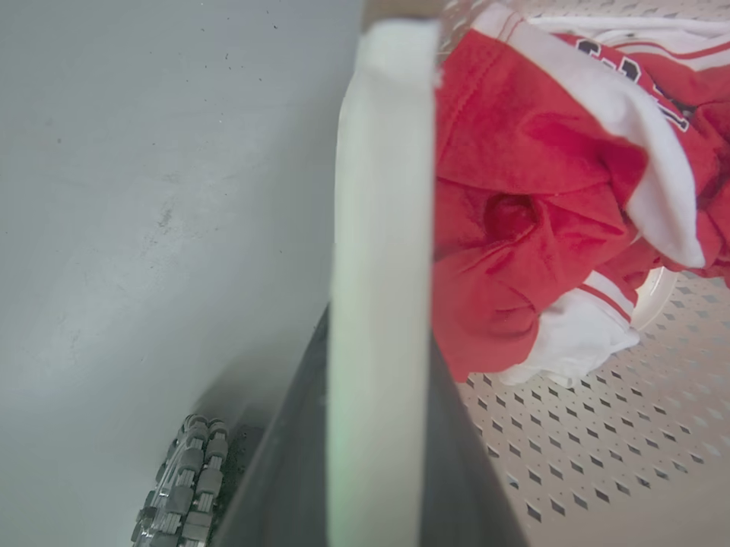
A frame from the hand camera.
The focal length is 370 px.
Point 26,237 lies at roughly 38.5 cm from the camera.
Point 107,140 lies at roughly 37.7 cm from the camera.
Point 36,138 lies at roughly 36.8 cm from the camera.
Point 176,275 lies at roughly 41.4 cm from the camera.
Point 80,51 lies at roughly 35.8 cm from the camera.
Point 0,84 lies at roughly 35.2 cm from the camera.
